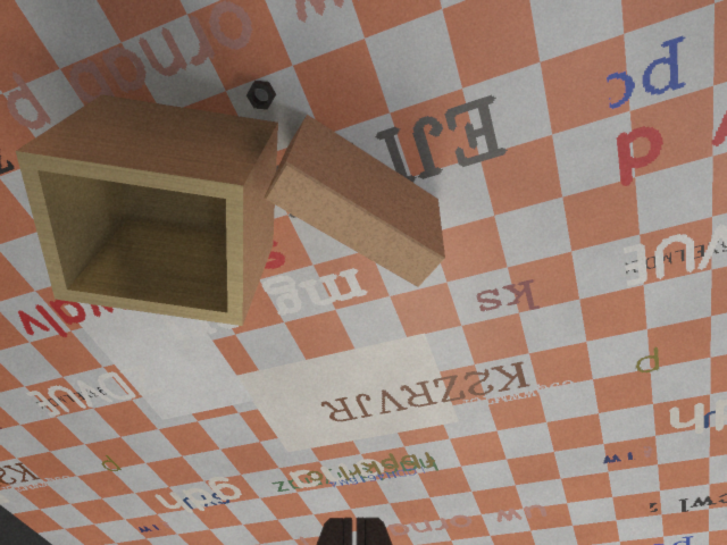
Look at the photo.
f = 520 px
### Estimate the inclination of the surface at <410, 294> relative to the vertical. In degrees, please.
90°.

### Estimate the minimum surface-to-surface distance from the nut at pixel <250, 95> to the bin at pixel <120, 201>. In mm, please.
6 millimetres.

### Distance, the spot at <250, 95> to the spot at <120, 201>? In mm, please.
79 millimetres.

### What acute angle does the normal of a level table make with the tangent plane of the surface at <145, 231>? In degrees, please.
0°.

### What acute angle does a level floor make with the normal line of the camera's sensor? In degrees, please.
54°.

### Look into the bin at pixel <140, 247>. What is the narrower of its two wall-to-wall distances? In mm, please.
50 millimetres.

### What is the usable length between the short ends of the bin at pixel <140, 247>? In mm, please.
61 millimetres.

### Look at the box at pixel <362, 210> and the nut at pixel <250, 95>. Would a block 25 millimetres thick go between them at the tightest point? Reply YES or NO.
NO.

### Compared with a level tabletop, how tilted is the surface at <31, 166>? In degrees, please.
0°.

